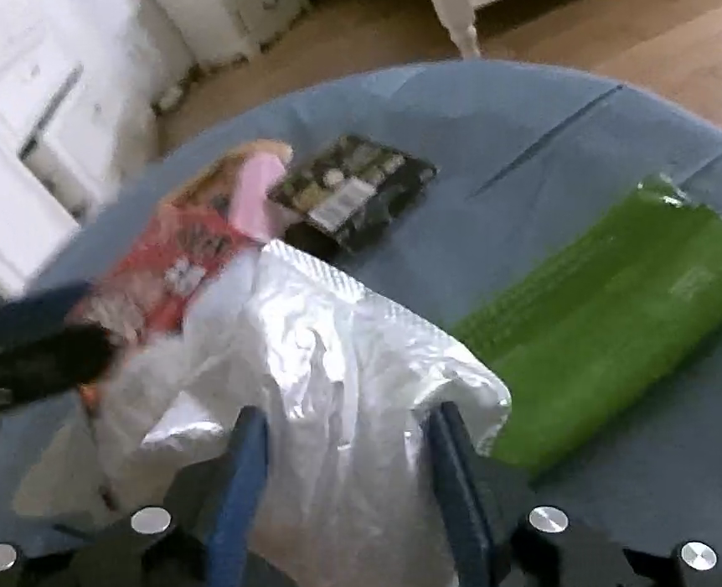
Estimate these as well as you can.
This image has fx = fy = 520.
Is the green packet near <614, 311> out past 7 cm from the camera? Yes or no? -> yes
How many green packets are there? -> There is one green packet.
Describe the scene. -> A gripper with two dark jaws is at a crumpled, shiny whitish plastic wrapper above a rounded blue-grey surface. A green packet, a red package and a dark patterned packet lie on the surface. White furniture and a wooden floor are visible behind it.
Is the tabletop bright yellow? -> No, the tabletop is blue-grey.
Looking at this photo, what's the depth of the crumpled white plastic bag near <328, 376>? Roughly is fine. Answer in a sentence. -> The estimated depth of the crumpled white plastic bag near <328, 376> from the camera is 12 cm.
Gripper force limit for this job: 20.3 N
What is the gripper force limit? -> The gripper force limit is 20.3 N.
